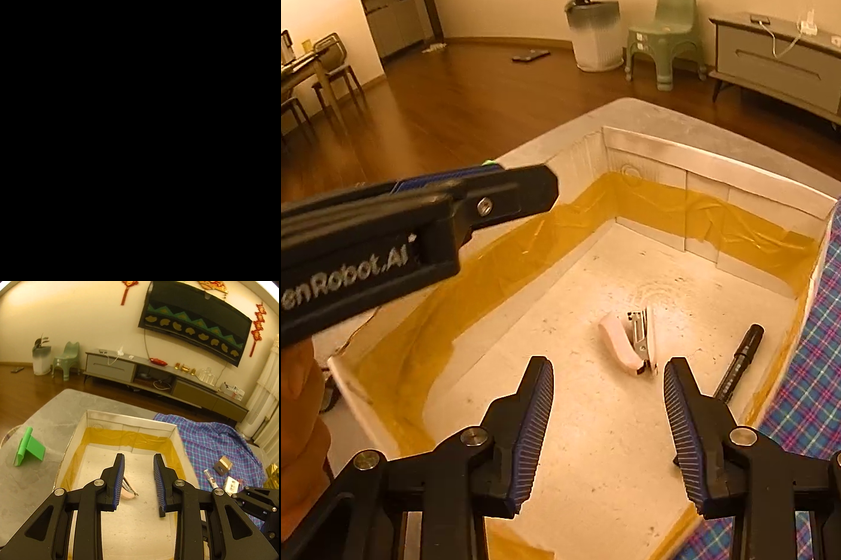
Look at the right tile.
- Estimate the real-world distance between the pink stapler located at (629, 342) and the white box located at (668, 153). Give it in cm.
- Roughly 16.4 cm.
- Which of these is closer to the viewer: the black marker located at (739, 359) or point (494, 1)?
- The black marker located at (739, 359) is closer to the camera.
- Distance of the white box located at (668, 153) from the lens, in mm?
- 289 mm from the camera.
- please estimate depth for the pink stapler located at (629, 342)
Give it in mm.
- Depth: 305 mm.
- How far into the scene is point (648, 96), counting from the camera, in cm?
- It's about 168.0 cm away.
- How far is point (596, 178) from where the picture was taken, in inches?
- 13.9 in from the camera.
